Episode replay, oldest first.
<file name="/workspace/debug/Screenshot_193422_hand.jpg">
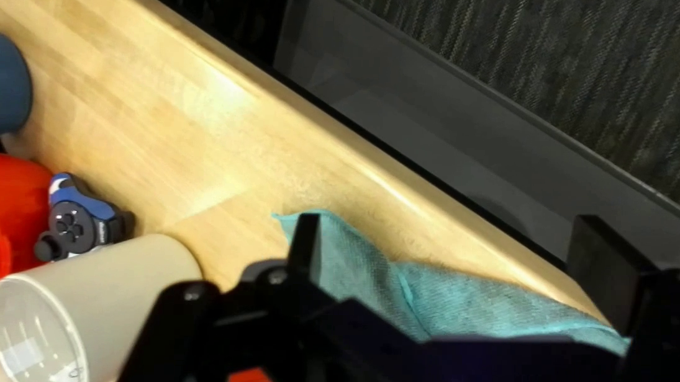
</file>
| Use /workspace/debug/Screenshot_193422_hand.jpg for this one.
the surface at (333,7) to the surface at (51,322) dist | 1214 mm. |
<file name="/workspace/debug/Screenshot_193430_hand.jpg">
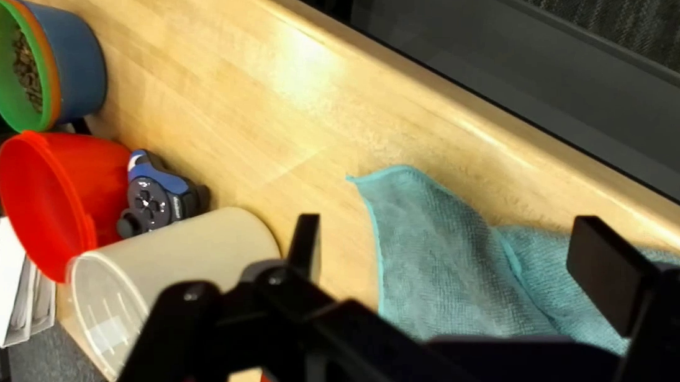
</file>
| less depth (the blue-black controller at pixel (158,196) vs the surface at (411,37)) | The blue-black controller at pixel (158,196). |
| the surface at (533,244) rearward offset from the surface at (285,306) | 131 mm. |
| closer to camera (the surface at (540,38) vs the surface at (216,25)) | The surface at (216,25). |
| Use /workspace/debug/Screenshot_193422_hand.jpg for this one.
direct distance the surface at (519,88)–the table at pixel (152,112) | 1062 mm. |
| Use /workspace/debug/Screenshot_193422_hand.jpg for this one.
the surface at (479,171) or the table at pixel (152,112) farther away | The surface at (479,171). |
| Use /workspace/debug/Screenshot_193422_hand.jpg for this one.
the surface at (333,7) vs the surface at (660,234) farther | The surface at (333,7). |
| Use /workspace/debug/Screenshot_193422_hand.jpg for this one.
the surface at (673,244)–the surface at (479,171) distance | 520 mm. |
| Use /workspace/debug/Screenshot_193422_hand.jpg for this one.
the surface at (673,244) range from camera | 1131 mm. |
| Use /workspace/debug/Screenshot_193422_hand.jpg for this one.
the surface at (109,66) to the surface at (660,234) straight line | 1284 mm. |
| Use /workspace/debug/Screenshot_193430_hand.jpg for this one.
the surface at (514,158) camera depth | 233 mm. |
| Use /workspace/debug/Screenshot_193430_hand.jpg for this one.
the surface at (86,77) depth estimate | 418 mm. |
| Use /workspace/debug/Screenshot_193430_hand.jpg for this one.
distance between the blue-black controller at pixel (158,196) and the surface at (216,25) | 141 mm. |
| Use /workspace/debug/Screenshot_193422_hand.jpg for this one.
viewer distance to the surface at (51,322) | 356 mm. |
